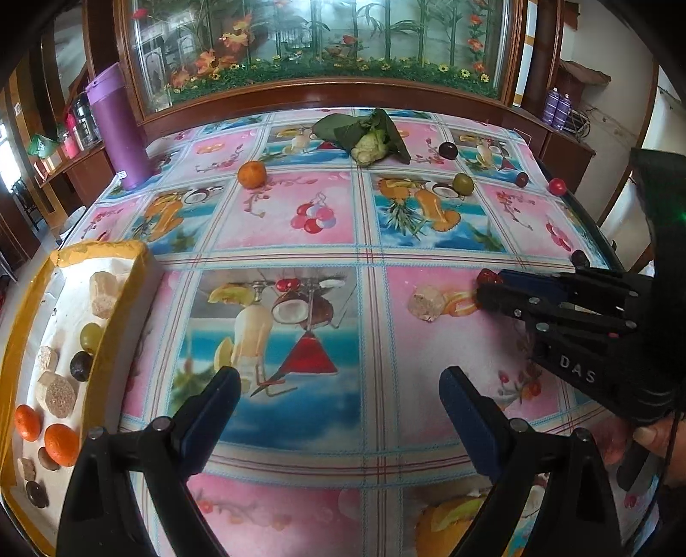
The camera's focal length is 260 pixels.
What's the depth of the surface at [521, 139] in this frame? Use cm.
I'd estimate 34.2 cm.
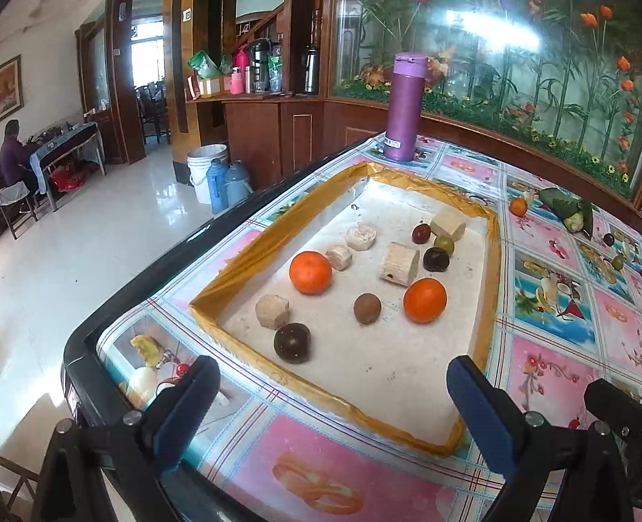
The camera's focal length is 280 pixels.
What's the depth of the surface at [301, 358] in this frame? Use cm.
I'd estimate 17.8 cm.
